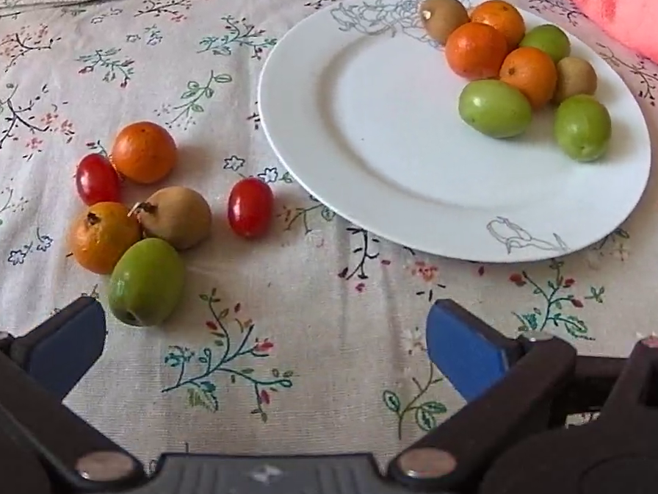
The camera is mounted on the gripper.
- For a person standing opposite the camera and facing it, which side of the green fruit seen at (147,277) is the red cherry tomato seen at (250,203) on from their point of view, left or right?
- Left.
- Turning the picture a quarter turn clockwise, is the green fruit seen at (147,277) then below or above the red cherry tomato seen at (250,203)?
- Above.
